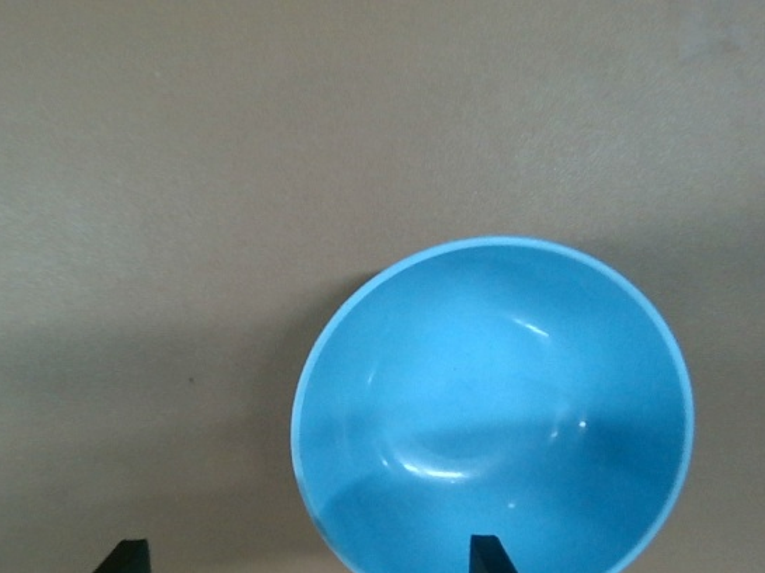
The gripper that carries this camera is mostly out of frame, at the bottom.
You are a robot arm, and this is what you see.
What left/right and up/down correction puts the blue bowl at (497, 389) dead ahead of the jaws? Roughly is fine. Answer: right 7 cm / up 4 cm
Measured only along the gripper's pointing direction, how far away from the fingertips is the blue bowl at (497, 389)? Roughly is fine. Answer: 7 cm
